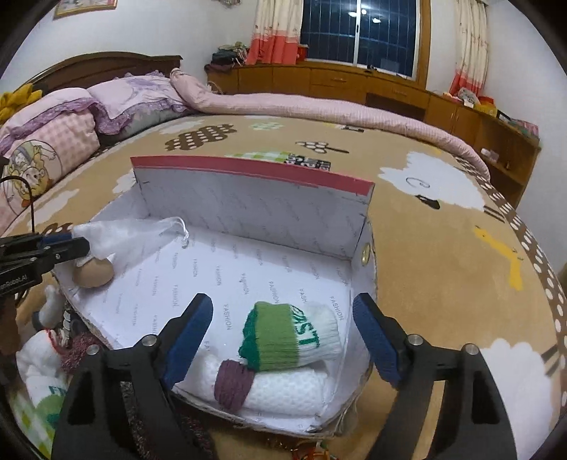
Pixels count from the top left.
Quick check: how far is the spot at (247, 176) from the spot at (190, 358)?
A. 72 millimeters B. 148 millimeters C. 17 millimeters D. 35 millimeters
B
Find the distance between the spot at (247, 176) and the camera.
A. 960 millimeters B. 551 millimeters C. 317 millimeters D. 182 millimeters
D
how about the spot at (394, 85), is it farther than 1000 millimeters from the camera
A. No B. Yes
B
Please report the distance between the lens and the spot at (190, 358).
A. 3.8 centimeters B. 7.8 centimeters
B
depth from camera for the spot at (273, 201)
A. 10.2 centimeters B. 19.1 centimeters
B
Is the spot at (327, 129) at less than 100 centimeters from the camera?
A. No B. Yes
B
